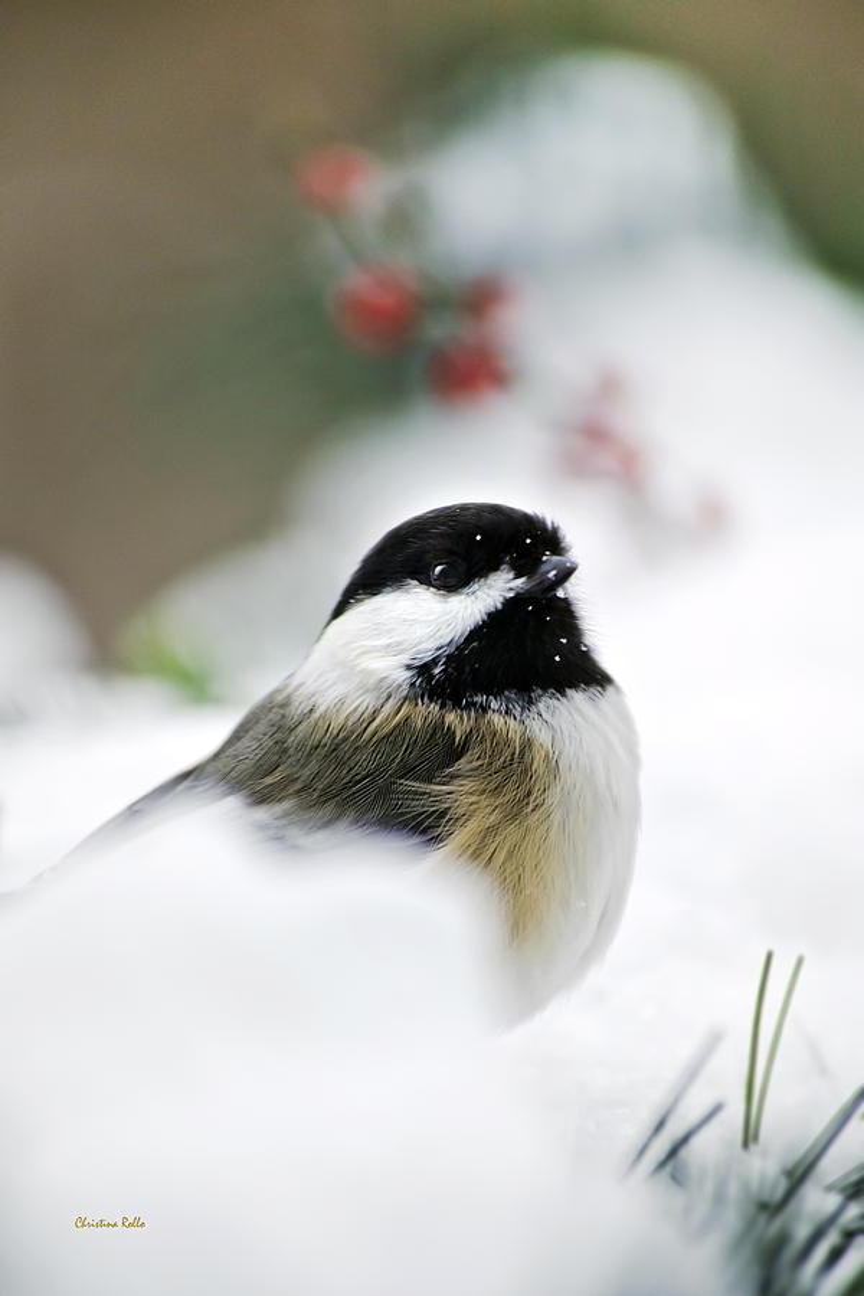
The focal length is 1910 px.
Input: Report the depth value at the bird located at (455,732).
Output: 22 centimetres or so.
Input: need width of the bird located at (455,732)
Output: Something like 6 centimetres.
